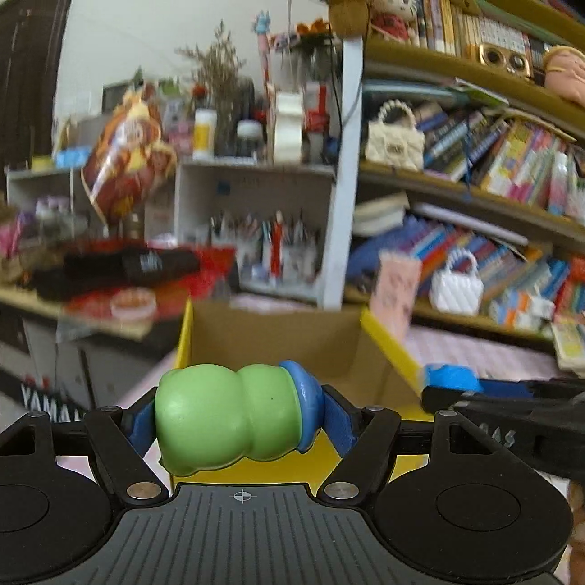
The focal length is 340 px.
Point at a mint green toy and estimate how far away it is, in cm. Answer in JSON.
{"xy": [216, 416], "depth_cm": 11.7}
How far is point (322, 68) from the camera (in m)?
0.72
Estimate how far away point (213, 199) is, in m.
1.02
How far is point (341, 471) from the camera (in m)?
0.07
